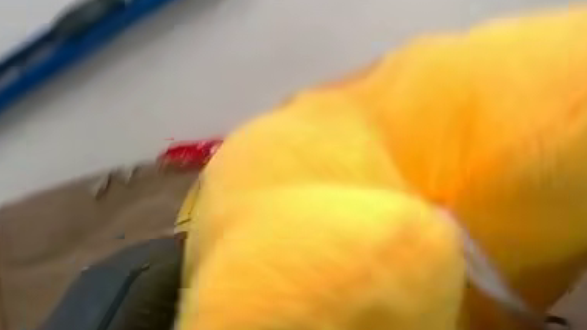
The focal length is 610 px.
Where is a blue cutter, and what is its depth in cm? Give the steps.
Position in the image: (102, 14)
Edges: (44, 30), (67, 66)
Span in pixels = √((67 − 44)² + (66 − 30)²) = 43 px
Actual span ≈ 1.2 cm
Depth = focal length × actual span ÷ span in pixels = 610 × 1.2 ÷ 43 = 17.0 cm
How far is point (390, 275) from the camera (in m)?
0.064
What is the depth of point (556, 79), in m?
0.076
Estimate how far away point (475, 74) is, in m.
0.082
